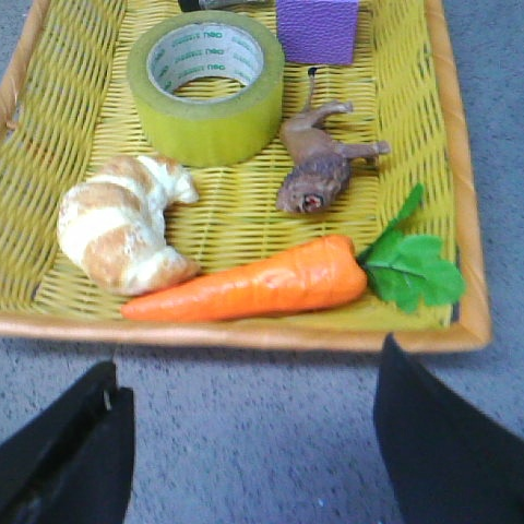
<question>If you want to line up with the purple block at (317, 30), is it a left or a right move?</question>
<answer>right</answer>
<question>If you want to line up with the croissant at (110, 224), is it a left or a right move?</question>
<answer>left</answer>
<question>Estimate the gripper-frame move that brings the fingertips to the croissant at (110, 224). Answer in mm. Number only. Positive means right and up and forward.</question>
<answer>-78, -23, 194</answer>
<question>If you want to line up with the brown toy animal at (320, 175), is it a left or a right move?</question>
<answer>right</answer>
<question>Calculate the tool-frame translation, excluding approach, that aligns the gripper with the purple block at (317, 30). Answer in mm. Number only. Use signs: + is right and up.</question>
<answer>53, 83</answer>
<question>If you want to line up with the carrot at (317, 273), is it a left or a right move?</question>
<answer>right</answer>
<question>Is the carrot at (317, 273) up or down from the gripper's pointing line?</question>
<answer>down</answer>
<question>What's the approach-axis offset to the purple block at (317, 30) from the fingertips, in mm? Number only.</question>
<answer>345</answer>
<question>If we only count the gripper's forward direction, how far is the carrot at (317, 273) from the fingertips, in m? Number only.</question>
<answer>0.175</answer>
